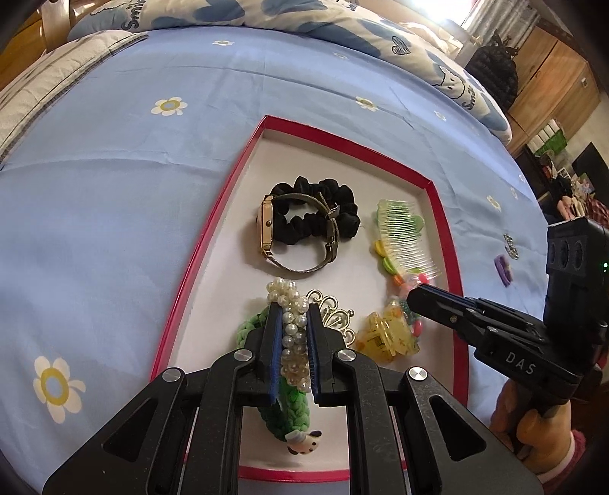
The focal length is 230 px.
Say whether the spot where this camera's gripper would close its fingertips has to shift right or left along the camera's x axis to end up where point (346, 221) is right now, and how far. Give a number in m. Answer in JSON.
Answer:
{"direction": "right", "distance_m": 0.042}

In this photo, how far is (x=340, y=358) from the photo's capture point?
0.076m

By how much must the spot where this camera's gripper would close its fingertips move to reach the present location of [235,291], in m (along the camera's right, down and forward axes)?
(-0.038, -0.008, 0.018)

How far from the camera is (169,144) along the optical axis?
0.632 ft

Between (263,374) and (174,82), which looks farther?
(174,82)

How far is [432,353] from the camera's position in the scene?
0.163 meters

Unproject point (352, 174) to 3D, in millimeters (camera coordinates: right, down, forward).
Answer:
(63, -82, 240)

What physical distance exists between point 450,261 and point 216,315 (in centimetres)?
21.1

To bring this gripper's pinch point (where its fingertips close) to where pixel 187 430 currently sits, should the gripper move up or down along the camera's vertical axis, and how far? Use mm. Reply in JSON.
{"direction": "down", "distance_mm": 23}

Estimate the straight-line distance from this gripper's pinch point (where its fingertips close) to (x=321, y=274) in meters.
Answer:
0.050

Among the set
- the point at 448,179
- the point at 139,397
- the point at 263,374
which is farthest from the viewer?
the point at 448,179

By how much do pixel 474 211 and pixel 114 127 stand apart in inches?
20.77

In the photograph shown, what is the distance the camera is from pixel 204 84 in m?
0.256

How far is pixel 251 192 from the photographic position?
19.1 cm

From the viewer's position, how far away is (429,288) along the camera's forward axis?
5.78 inches

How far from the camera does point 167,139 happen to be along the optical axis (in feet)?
0.637

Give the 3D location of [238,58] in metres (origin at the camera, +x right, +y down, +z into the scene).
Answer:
(-0.102, -0.358, 0.319)

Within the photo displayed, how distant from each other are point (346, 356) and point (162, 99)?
33.4 centimetres

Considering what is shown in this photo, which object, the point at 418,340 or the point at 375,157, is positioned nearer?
the point at 418,340

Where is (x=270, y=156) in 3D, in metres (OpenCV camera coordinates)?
(-0.023, -0.094, 0.219)

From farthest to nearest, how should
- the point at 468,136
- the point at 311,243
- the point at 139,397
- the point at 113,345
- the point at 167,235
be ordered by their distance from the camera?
the point at 468,136, the point at 311,243, the point at 167,235, the point at 113,345, the point at 139,397

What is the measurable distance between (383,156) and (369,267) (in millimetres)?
135

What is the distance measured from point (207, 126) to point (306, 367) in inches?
9.56

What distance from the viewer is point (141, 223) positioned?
15.0cm

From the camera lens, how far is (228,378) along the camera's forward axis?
0.211 ft

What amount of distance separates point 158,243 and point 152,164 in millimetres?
84

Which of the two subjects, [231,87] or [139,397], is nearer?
[139,397]
